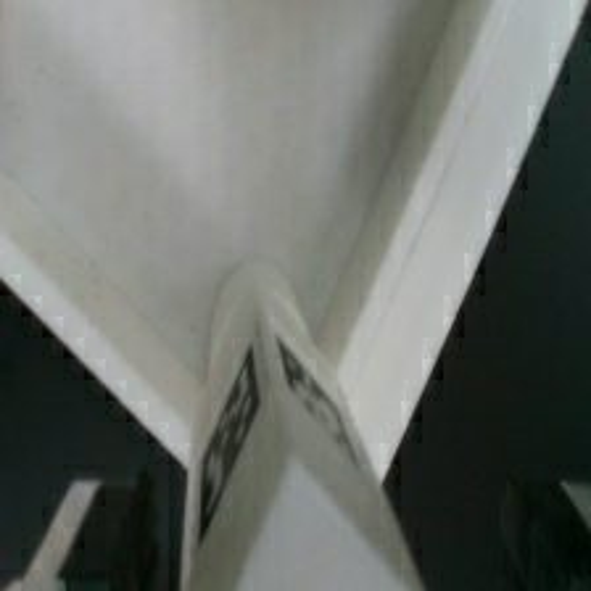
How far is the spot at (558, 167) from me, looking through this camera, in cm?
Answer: Roughly 17.0 cm from the viewpoint.
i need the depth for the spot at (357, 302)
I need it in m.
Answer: I'd say 0.138 m.
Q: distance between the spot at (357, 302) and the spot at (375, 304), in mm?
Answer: The distance is about 7 mm.
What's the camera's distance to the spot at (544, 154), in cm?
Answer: Estimated at 16.8 cm.
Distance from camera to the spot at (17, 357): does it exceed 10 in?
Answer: no
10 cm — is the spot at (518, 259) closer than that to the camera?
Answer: no
